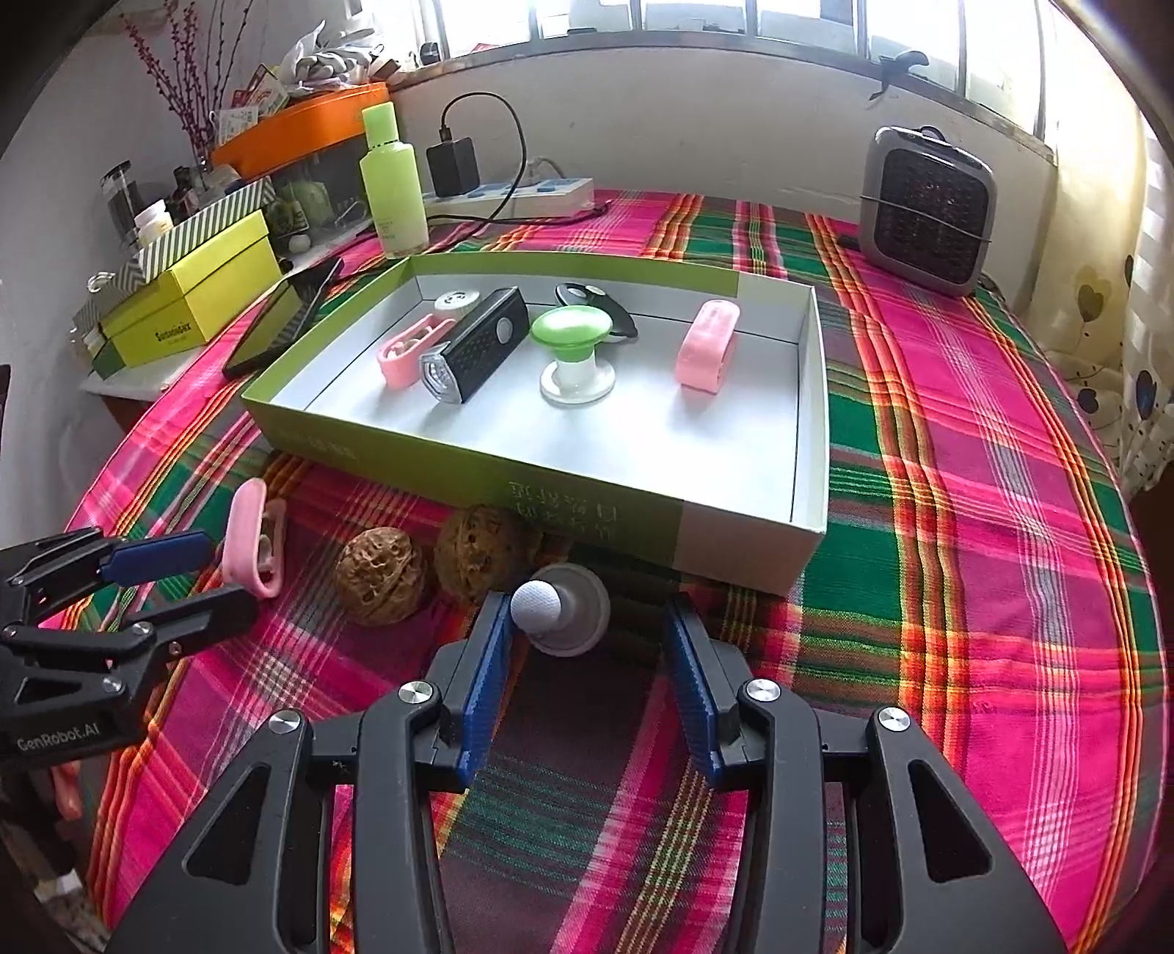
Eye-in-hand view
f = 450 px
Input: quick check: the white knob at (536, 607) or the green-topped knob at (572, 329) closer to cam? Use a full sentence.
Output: Comparing the white knob at (536, 607) with the green-topped knob at (572, 329), the nearer to the camera is the white knob.
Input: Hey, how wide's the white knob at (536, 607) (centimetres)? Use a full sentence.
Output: Measured across, the white knob at (536, 607) comes to 1.2cm.
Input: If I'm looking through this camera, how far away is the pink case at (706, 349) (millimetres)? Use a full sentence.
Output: The pink case at (706, 349) is at a depth of 172mm.
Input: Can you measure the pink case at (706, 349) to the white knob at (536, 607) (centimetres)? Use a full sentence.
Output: A string stretched from the pink case at (706, 349) to the white knob at (536, 607) would measure 12.6cm.
